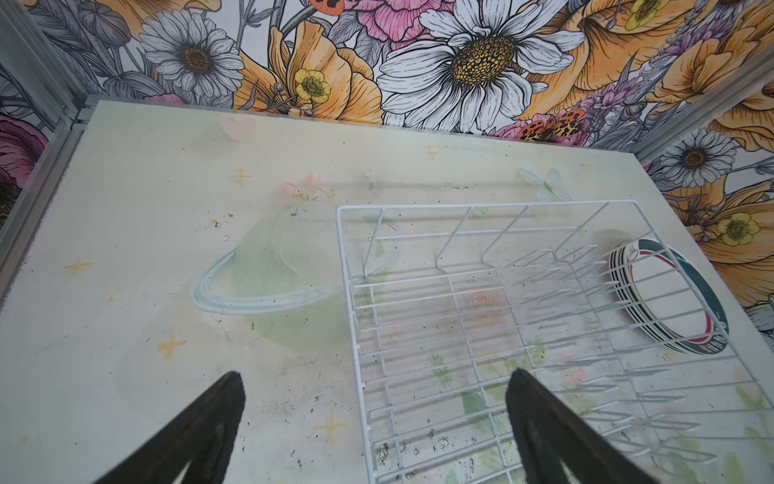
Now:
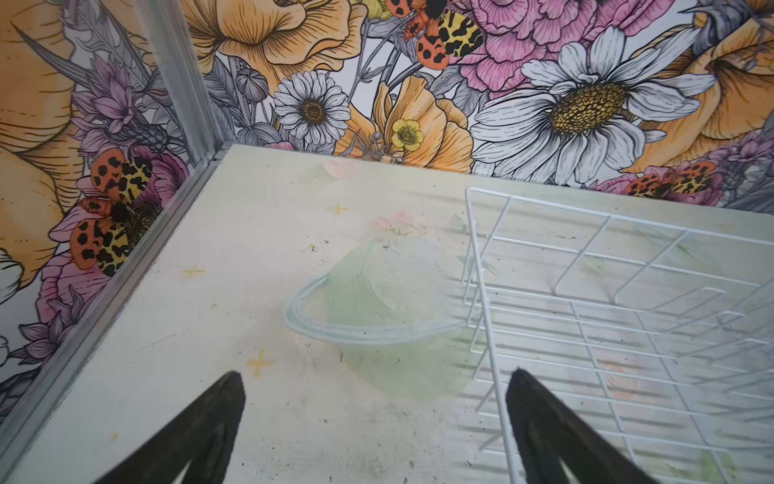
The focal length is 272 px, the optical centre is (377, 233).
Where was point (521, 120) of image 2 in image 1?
[424, 71]
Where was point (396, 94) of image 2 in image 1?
[291, 42]
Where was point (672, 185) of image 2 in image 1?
[553, 130]
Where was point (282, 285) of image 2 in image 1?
[185, 267]
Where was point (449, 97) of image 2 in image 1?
[350, 46]
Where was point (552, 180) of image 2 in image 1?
[457, 129]
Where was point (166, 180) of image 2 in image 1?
[14, 153]
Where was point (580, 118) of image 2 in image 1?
[477, 71]
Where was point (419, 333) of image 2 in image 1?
[325, 293]
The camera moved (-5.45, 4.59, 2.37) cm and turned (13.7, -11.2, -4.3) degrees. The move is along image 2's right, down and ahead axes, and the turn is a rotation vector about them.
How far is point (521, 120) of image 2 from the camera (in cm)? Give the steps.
Same point in image 1: (424, 71)
Lens distortion: small, but non-square pixels can throw off triangulation
Depth by eye: about 45.7 cm
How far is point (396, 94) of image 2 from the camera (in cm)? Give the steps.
Same point in image 1: (291, 42)
Lens distortion: small, but non-square pixels can throw off triangulation
Depth by eye: about 44.0 cm
